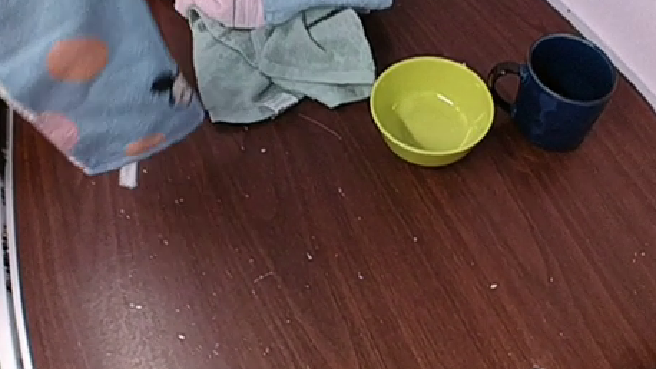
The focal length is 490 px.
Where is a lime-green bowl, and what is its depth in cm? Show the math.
Pixel: (433, 109)
Opposite edges: (390, 68), (470, 148)
Apparent span = sqrt((470 - 390)**2 + (148 - 68)**2) = 113 px
Real span ~ 10.8 cm
Distance = focal length * real span / apparent span = 490 * 10.8 / 113 = 46.8 cm
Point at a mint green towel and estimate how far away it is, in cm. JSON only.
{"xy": [254, 73], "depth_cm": 50.4}
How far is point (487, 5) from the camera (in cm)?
59.1
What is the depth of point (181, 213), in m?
0.43
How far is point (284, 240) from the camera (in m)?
0.42
